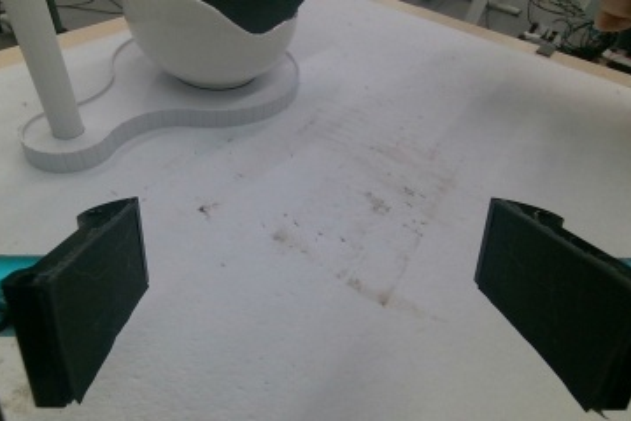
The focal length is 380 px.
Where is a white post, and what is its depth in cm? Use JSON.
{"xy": [30, 20], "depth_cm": 20.8}
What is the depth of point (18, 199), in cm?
22.9
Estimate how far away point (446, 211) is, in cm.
26.4
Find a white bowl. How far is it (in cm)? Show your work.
Pixel: (200, 48)
Edge pixels: (130, 31), (277, 57)
Span in pixels = sqrt((277 - 130)^2 + (57 - 31)^2) = 149 px
Physical span ≈ 11.1 cm
Depth = focal length * physical span / span in pixels = 380 * 11.1 / 149 = 28.3 cm
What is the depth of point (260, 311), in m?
0.193
